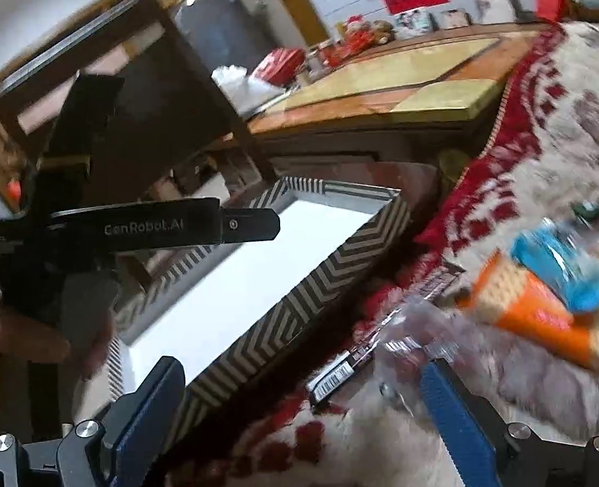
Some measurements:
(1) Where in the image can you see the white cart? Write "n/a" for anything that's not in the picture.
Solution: n/a
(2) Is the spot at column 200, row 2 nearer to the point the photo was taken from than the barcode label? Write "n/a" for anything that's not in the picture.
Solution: Nope.
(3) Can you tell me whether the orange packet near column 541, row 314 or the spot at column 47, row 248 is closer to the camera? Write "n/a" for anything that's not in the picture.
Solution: The spot at column 47, row 248.
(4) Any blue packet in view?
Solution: Yep.
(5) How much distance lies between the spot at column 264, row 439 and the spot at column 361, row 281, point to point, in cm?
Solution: 16.3 cm.
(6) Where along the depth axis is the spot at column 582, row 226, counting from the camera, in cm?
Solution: 17.1 cm.
